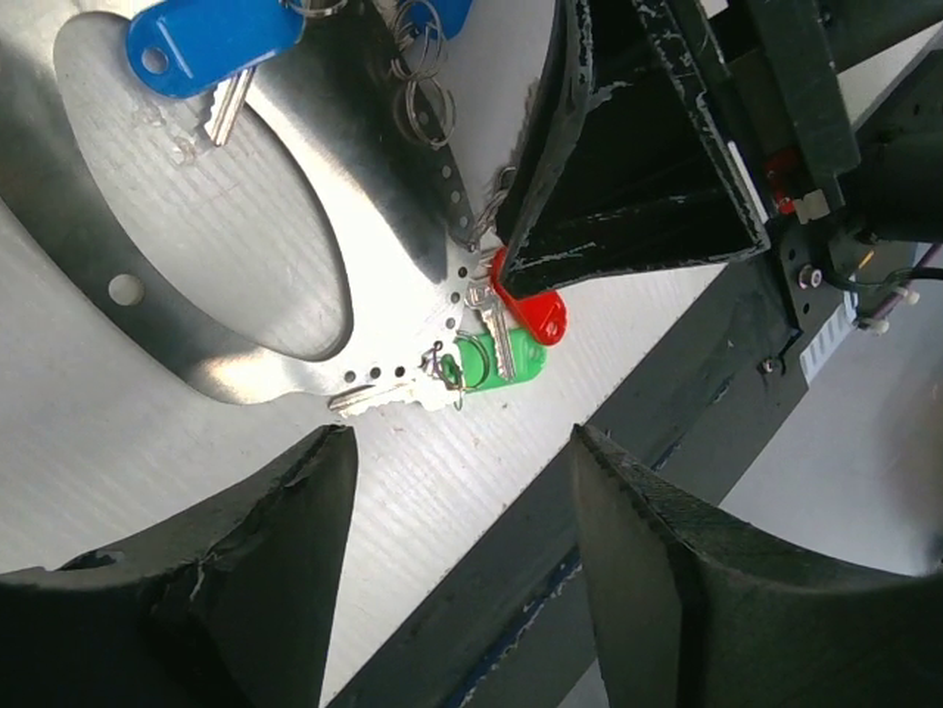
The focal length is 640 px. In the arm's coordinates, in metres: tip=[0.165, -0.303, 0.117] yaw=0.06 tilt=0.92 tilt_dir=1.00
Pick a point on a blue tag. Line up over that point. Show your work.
Blue tag: pixel (195, 40)
Spot straight below the gripper: (306, 377)
Offset right in the image: about -0.035 m
Offset up in the image: about 0.098 m
Image right, in the arm's axes = (cos(yaw), sin(yaw)) = (cos(0.06), sin(0.06)) = (0.998, 0.060)
Image up, in the arm's axes = (-sin(yaw), cos(yaw)) = (-0.060, 0.998)
Move = offset right * image right + offset up * image up = -0.035 * (0.998, 0.060) + 0.098 * (-0.060, 0.998) = (-0.041, 0.096) m
Goal = tip + move = (0.165, -0.303) + (-0.041, 0.096) = (0.124, -0.207) m
Distance to move = sqrt((-0.041)^2 + 0.096^2) = 0.104 m
Already lined up (within 0.02 m)? 0.104 >= 0.02, so no
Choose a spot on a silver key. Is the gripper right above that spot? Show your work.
Silver key: pixel (235, 87)
Spot straight below the gripper: (306, 377)
Offset right in the image: about -0.022 m
Offset up in the image: about 0.089 m
Image right, in the arm's axes = (cos(yaw), sin(yaw)) = (cos(0.06), sin(0.06)) = (0.998, 0.060)
Image up, in the arm's axes = (-sin(yaw), cos(yaw)) = (-0.060, 0.998)
Move = offset right * image right + offset up * image up = -0.022 * (0.998, 0.060) + 0.089 * (-0.060, 0.998) = (-0.027, 0.088) m
Goal = tip + move = (0.165, -0.303) + (-0.027, 0.088) = (0.138, -0.215) m
Distance to move = sqrt((-0.027)^2 + 0.088^2) = 0.092 m
Lined up (within 0.02 m)? 0.092 >= 0.02, so no
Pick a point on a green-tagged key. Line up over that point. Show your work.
Green-tagged key: pixel (482, 379)
Spot straight below the gripper: (306, 377)
Offset right in the image: about 0.071 m
Offset up in the image: about -0.008 m
Image right, in the arm's axes = (cos(yaw), sin(yaw)) = (cos(0.06), sin(0.06)) = (0.998, 0.060)
Image up, in the arm's axes = (-sin(yaw), cos(yaw)) = (-0.060, 0.998)
Move = offset right * image right + offset up * image up = 0.071 * (0.998, 0.060) + (-0.008) * (-0.060, 0.998) = (0.071, -0.004) m
Goal = tip + move = (0.165, -0.303) + (0.071, -0.004) = (0.236, -0.307) m
Distance to move = sqrt(0.071^2 + (-0.004)^2) = 0.071 m
Already lined up (within 0.02 m)? 0.071 >= 0.02, so no
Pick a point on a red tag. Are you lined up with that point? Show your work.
Red tag: pixel (538, 317)
Spot straight below the gripper: (306, 377)
Offset right in the image: about 0.092 m
Offset up in the image: about 0.017 m
Image right, in the arm's axes = (cos(yaw), sin(yaw)) = (cos(0.06), sin(0.06)) = (0.998, 0.060)
Image up, in the arm's axes = (-sin(yaw), cos(yaw)) = (-0.060, 0.998)
Move = offset right * image right + offset up * image up = 0.092 * (0.998, 0.060) + 0.017 * (-0.060, 0.998) = (0.091, 0.022) m
Goal = tip + move = (0.165, -0.303) + (0.091, 0.022) = (0.256, -0.281) m
Distance to move = sqrt(0.091^2 + 0.022^2) = 0.094 m
Lined up (within 0.02 m)? 0.094 >= 0.02, so no
